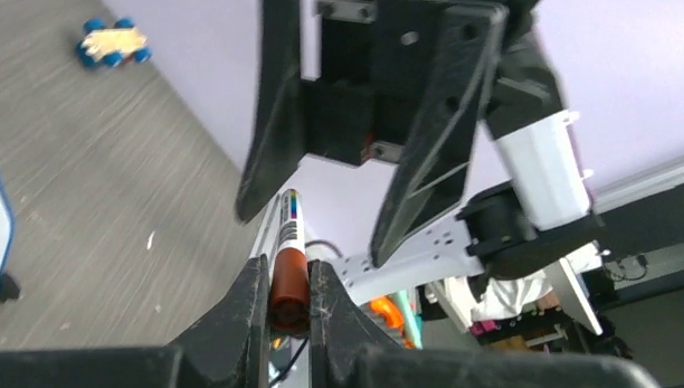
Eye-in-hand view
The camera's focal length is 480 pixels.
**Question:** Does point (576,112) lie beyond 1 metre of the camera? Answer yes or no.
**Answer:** no

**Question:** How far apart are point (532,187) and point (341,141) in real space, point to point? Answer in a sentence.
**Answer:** Measured point to point, point (532,187) and point (341,141) are 0.253 metres apart.

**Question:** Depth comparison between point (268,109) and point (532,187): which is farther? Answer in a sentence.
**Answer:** Looking at point (268,109) and point (532,187), the one further back is point (532,187).

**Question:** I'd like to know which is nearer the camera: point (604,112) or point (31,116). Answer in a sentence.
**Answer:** Between point (31,116) and point (604,112), the nearer to the camera turns out to be point (31,116).

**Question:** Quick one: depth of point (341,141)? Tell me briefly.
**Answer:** The distance from the camera to point (341,141) is 0.290 metres.

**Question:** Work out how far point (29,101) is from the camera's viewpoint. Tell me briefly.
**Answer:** The image puts point (29,101) at a depth of 0.520 metres.

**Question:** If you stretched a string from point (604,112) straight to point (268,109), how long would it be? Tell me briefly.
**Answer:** Going straight from point (604,112) to point (268,109) covers 0.700 metres.

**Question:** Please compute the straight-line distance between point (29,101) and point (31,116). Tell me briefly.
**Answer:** The distance separating point (29,101) and point (31,116) is roughly 0.021 metres.

